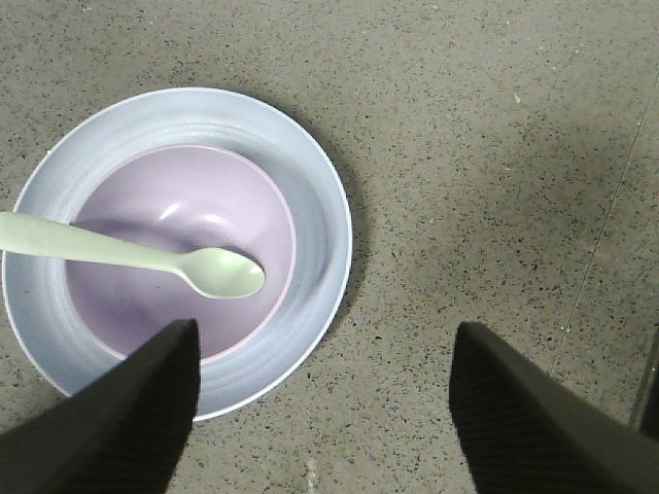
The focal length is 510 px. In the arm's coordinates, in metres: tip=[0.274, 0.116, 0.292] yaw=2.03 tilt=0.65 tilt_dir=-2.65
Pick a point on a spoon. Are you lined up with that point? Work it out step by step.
Spoon: pixel (220, 273)
Where the gripper would land if it went straight down: (328, 367)
Gap right in the picture: about -0.072 m
Gap up in the picture: about 0.058 m
Picture right, in the arm's axes = (cos(yaw), sin(yaw)) = (cos(2.03), sin(2.03)) = (-0.443, 0.896)
Picture up, in the arm's axes = (-sin(yaw), cos(yaw)) = (-0.896, -0.443)
Move = gap right * picture right + gap up * picture up = -0.072 * (-0.443, 0.896) + 0.058 * (-0.896, -0.443) = (-0.020, -0.090) m
Goal = tip + move = (0.274, 0.116) + (-0.020, -0.090) = (0.254, 0.026) m
Distance to move = sqrt((-0.020)^2 + (-0.090)^2) = 0.092 m
Lined up (within 0.02 m)? 0.092 >= 0.02, so no
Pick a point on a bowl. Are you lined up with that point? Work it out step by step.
Bowl: pixel (69, 189)
Where the gripper would land if it went straight down: (328, 367)
Gap right in the picture: about -0.183 m
Gap up in the picture: about 0.116 m
Picture right, in the arm's axes = (cos(yaw), sin(yaw)) = (cos(2.03), sin(2.03)) = (-0.443, 0.896)
Picture up, in the arm's axes = (-sin(yaw), cos(yaw)) = (-0.896, -0.443)
Move = gap right * picture right + gap up * picture up = -0.183 * (-0.443, 0.896) + 0.116 * (-0.896, -0.443) = (-0.023, -0.215) m
Goal = tip + move = (0.274, 0.116) + (-0.023, -0.215) = (0.251, -0.099) m
Distance to move = sqrt((-0.023)^2 + (-0.215)^2) = 0.216 m
Lined up (within 0.02 m)? 0.216 >= 0.02, so no
